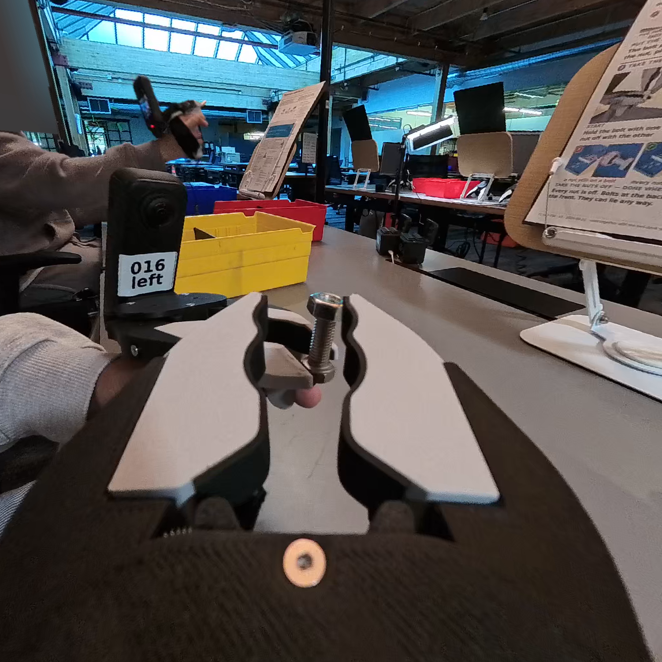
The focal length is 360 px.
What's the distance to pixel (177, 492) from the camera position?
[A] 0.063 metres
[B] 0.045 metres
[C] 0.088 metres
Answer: A
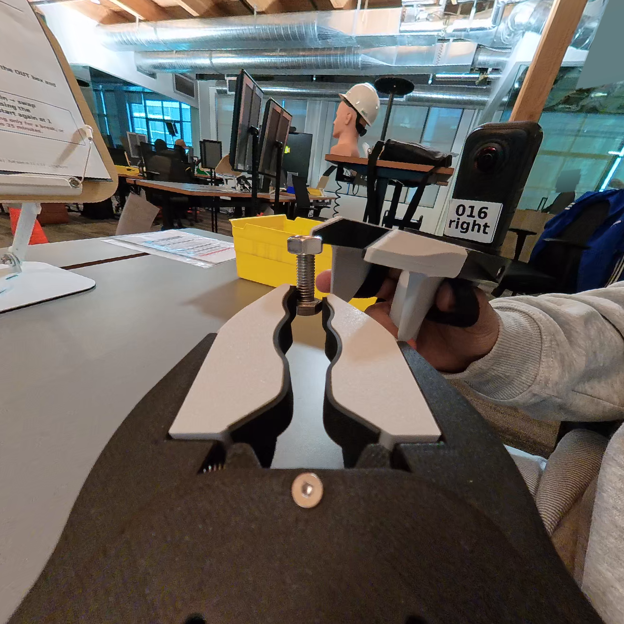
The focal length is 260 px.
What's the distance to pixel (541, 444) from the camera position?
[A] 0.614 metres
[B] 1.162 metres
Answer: B
